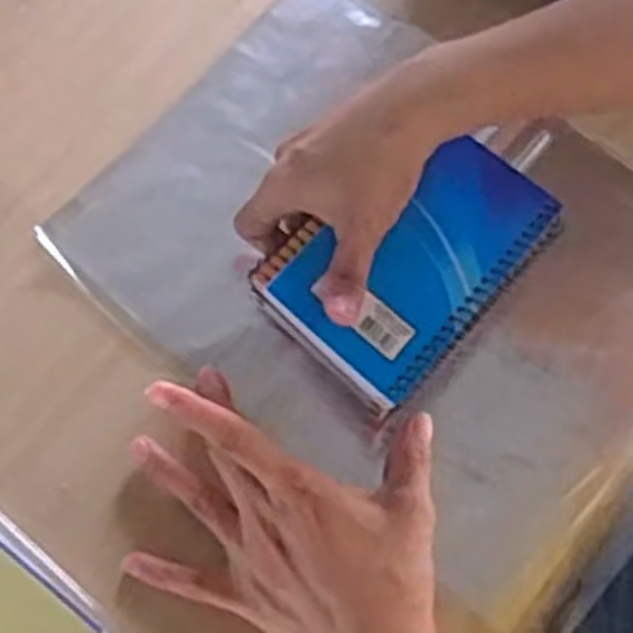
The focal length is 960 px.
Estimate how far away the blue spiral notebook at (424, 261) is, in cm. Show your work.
Edge pixels: (500, 156), (313, 358)
True size ≈ 13.9 cm
Size in the image = √((500 − 313)² + (358 − 156)²) = 275 px
Distance from the camera = focal length × true size / size in the image = 960 × 13.9 / 275 = 48.5 cm
